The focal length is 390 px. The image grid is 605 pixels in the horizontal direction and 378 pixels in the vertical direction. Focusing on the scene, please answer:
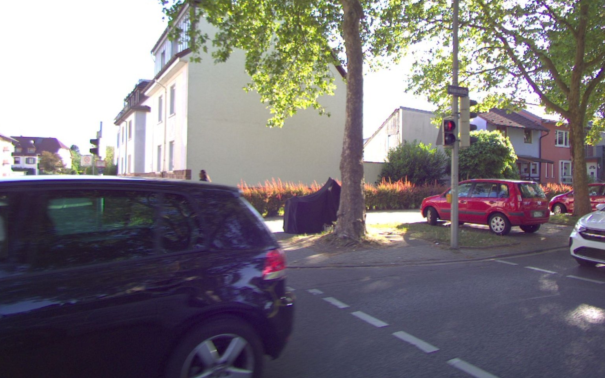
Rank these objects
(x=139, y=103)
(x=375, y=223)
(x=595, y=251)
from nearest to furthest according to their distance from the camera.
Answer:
(x=595, y=251) → (x=375, y=223) → (x=139, y=103)

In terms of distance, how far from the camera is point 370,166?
2517cm

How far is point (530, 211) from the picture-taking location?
10288 millimetres

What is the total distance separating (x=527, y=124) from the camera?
103 feet

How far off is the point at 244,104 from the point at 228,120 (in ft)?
3.97

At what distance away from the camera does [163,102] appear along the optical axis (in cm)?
2298

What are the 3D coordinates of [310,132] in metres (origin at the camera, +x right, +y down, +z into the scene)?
(0.51, -3.20, 22.73)

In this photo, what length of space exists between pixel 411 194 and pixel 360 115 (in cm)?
953

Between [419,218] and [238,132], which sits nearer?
[419,218]

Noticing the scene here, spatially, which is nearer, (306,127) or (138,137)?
(306,127)

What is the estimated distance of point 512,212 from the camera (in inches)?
399

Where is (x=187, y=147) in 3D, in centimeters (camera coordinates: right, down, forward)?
(-558, -198, 1908)

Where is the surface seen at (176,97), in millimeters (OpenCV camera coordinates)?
(-6557, -4604, 20419)

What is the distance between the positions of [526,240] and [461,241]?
1881 millimetres

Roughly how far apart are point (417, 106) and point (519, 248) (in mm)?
20988

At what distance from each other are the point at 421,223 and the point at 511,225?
3239 millimetres

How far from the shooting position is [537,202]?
10.4m

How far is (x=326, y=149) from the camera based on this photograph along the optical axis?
2337 centimetres

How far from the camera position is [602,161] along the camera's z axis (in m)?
33.4

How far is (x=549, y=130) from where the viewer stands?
3394 cm

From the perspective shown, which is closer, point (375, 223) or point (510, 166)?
point (375, 223)

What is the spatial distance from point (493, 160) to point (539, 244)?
16.8 metres

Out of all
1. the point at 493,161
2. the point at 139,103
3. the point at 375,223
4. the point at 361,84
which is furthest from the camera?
the point at 139,103
